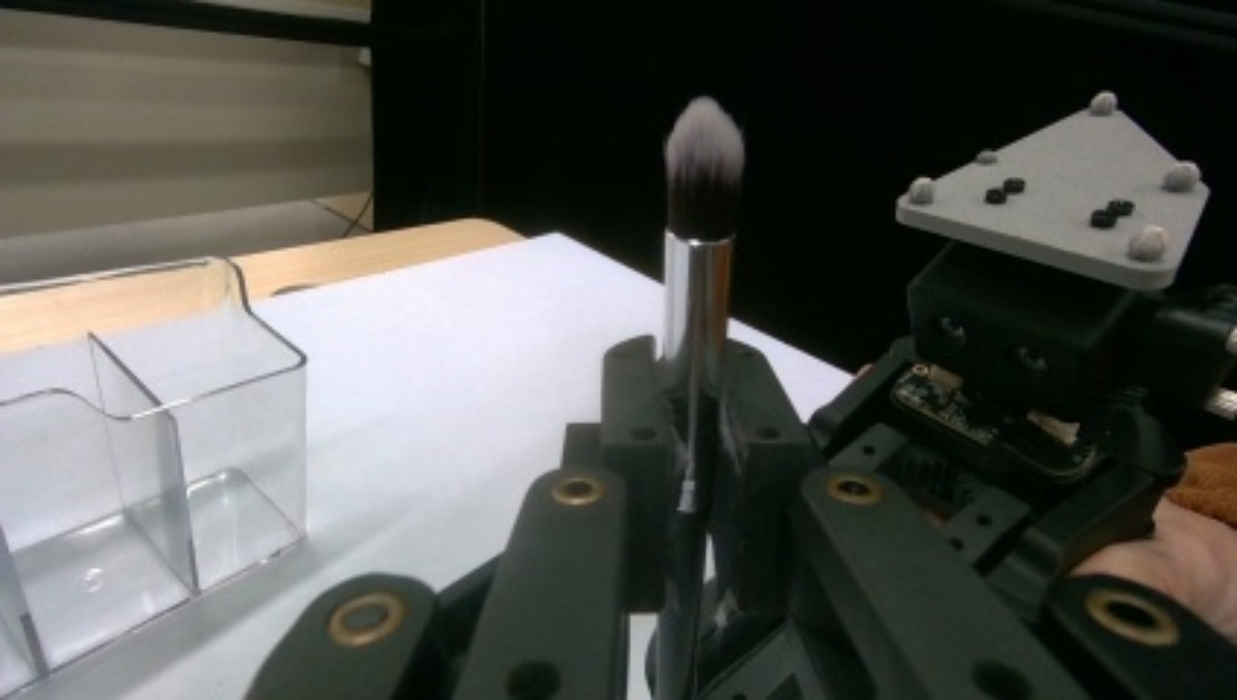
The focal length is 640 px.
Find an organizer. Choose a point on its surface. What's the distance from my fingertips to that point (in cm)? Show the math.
Where the fingertips would meet: at (673, 391), depth ≈ 11.4 cm
Organizer: at (188, 366), depth ≈ 23.5 cm
Forward = object depth - fingertip depth = 23.5 - 11.4 = 12.1 cm
Right of the fingertips ≈ -17.1 cm
Down from the fingertips ≈ -0.1 cm
Straight-line distance = sqrt(forward^2 + right^2 + down^2) = sqrt(12.1^2 + (-17.1)^2 + (-0.1)^2) = 20.9 cm
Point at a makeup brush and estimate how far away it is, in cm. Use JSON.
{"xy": [698, 275], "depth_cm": 8.1}
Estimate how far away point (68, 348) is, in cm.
20.4
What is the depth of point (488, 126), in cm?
139.0
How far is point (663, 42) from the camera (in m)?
1.070
